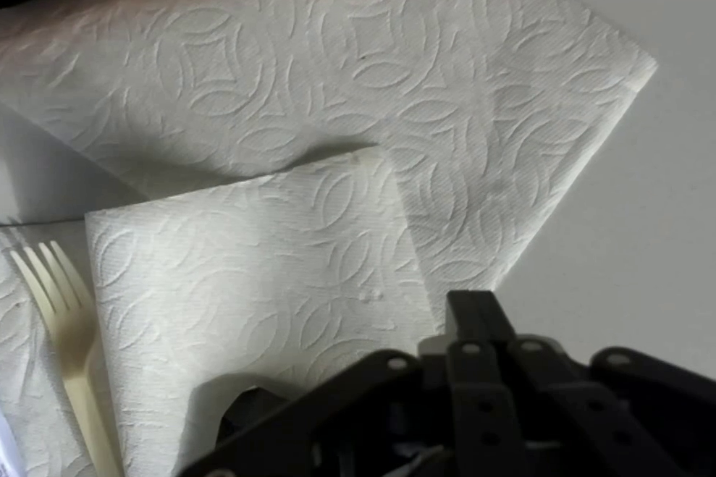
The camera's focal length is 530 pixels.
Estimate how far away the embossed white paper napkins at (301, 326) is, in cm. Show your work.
True size ≈ 14.4 cm
Endpoints: (109, 372), (428, 296)
Apparent size = √((428 - 109)² + (372 - 296)²) = 328 px
Depth = focal length · true size / apparent size = 530 · 14.4 / 328 = 23.3 cm
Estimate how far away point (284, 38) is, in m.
0.239
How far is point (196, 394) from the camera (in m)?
0.238
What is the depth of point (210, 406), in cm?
24.2
